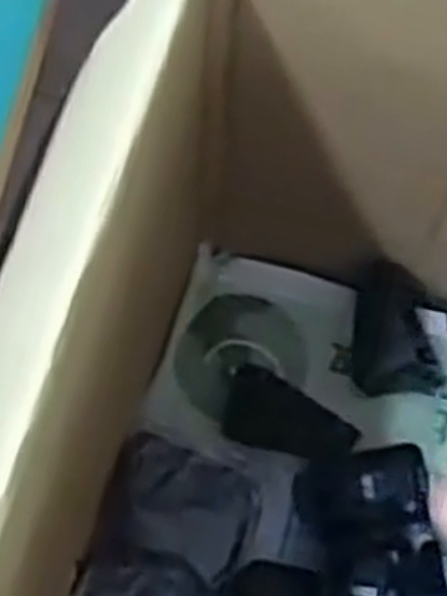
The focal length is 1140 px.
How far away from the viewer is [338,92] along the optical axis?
49.9 cm

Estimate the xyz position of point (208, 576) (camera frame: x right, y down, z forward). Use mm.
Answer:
(-7, 135, 542)

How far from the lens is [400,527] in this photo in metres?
0.595

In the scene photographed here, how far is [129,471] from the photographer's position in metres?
0.557

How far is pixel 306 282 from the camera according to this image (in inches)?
25.34

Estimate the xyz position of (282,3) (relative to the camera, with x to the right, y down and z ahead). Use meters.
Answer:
(0.023, -0.114, 0.452)

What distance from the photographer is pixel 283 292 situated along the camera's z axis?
643mm

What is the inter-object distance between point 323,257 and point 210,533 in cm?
17.5

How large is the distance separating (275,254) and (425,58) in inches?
7.74

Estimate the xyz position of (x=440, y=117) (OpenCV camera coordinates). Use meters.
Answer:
(0.092, -0.076, 0.496)

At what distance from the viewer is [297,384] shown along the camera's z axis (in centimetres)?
62.3

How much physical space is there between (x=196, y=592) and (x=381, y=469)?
0.396 feet

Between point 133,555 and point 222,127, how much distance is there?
0.685 ft

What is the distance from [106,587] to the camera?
53.2 centimetres

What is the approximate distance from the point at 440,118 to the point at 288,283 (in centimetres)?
17.2

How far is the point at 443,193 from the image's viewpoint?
54.7 centimetres

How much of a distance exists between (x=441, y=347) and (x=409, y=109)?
17.4cm

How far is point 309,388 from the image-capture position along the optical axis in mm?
623
